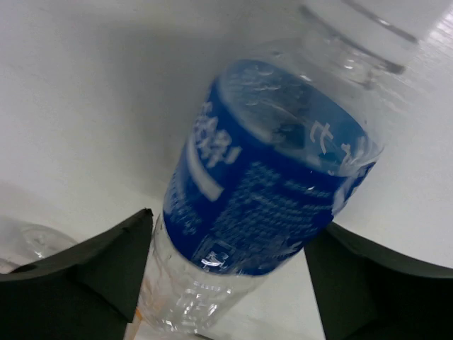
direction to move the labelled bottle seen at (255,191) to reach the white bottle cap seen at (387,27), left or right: right
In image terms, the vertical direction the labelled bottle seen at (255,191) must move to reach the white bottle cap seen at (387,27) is up.
